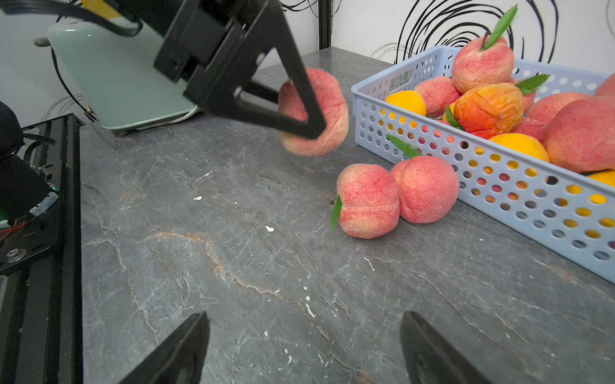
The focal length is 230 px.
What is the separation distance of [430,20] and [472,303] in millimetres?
597

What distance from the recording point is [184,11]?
0.364ft

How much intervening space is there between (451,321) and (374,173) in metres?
0.134

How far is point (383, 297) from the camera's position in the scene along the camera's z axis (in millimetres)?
216

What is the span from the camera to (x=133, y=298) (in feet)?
0.743

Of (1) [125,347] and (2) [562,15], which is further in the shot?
(2) [562,15]

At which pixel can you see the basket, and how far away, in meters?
(519, 206), 0.236 meters

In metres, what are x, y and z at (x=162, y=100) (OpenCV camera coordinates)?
(-0.267, -0.158, 0.424)

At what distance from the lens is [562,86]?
1.121 feet

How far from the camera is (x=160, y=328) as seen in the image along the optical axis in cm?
20.7

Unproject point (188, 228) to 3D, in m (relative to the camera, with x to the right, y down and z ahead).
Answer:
(-0.145, 0.041, 0.282)

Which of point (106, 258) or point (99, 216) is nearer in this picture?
point (106, 258)

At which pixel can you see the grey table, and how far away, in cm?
(230,256), 25.2 cm

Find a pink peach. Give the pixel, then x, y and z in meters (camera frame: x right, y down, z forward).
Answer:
(334, 106), at (0.019, -0.058, 0.170)

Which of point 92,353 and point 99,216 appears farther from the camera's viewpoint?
point 99,216

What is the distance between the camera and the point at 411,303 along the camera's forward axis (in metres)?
0.211

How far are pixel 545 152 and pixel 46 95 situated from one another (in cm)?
84.3

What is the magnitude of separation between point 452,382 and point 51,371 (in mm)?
291

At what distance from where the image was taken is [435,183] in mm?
230

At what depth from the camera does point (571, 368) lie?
0.573ft
